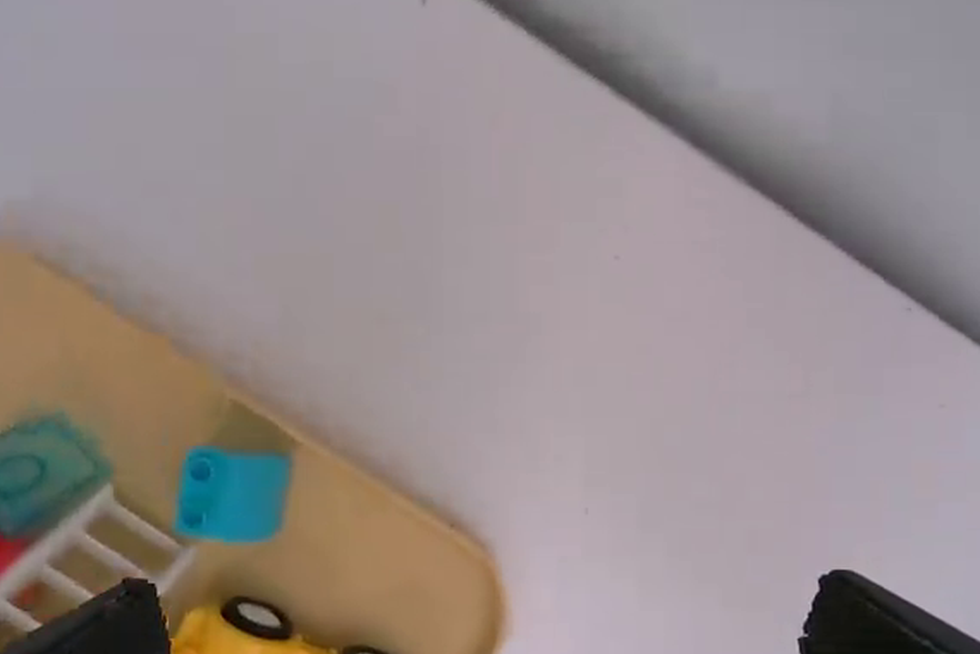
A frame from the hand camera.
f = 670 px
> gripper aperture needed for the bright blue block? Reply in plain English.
I'd estimate 0.040 metres.
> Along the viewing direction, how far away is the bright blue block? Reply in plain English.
0.246 metres, roughly.
